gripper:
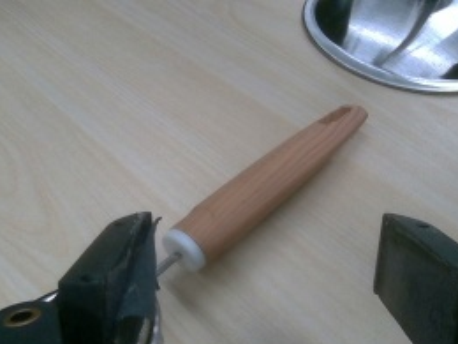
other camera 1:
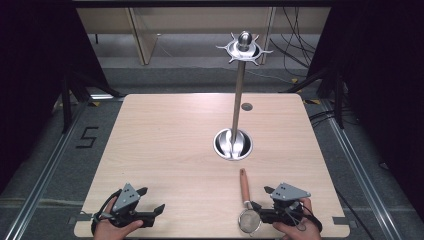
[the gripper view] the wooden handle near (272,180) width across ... 2.2 centimeters
